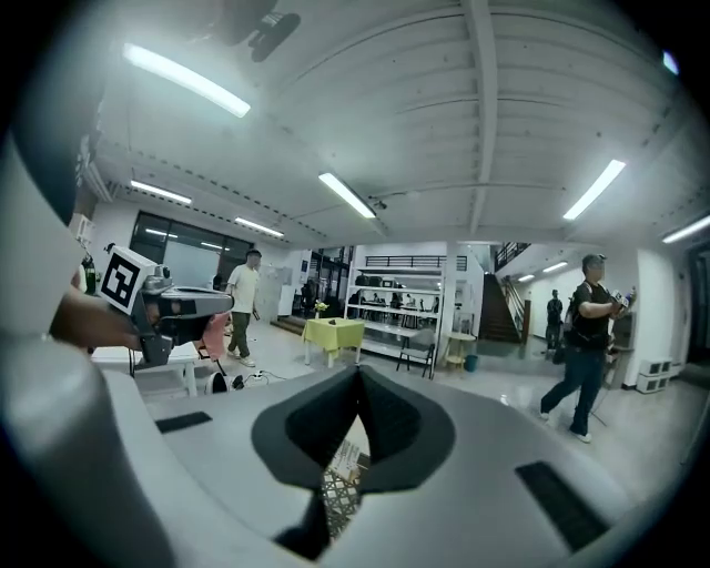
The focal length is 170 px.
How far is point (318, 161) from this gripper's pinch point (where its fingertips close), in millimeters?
2395

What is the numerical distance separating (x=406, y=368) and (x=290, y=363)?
195.4 centimetres

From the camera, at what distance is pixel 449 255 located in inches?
123.77

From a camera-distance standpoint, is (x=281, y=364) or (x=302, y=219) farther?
(x=302, y=219)

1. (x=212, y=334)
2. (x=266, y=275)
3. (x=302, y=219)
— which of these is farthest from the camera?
(x=266, y=275)

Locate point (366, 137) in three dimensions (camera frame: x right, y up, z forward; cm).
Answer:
(8.6, 156.3, 143.0)

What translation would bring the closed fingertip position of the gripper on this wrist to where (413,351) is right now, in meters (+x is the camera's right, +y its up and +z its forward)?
(0.851, -0.962, 2.320)

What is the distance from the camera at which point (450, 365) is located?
9.496ft

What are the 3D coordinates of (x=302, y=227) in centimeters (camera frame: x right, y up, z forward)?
(-142.4, 145.6, 402.2)

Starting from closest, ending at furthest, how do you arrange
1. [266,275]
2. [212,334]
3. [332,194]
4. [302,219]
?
[212,334] < [332,194] < [302,219] < [266,275]

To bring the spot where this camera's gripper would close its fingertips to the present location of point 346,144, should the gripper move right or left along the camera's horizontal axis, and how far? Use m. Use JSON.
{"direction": "left", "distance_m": 0.125}

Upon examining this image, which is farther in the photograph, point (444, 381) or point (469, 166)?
point (444, 381)

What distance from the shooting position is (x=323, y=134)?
1.425 meters

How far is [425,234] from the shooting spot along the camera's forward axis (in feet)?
11.292

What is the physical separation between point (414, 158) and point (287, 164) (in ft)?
5.388

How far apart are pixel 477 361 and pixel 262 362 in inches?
145.06

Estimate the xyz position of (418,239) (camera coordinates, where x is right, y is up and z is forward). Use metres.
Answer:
(1.333, 1.024, 3.527)

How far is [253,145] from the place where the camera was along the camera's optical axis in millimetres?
1511

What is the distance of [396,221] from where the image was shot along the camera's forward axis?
3.352 m

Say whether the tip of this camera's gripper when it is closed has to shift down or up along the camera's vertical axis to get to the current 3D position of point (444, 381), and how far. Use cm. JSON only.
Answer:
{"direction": "down", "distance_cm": 144.1}

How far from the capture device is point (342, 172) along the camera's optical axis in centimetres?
205.0

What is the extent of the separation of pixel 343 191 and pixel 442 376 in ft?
10.285

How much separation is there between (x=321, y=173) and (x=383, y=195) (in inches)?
43.89

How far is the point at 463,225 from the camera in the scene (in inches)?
117.55

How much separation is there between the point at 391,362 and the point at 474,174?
326.1cm

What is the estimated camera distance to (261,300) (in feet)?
15.450

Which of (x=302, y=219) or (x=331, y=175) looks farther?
(x=302, y=219)
